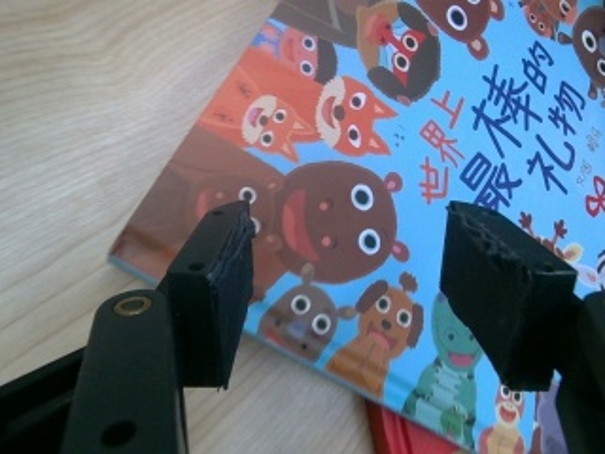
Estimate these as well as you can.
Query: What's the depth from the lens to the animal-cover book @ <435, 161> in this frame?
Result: ~16.2 centimetres
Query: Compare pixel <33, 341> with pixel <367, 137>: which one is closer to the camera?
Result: pixel <33, 341>
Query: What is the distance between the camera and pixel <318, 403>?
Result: ~15.1 centimetres
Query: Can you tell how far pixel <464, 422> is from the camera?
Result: ~15.0 centimetres
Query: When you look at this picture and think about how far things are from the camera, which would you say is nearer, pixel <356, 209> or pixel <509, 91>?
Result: pixel <356, 209>
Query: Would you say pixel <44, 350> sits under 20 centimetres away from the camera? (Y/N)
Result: Y
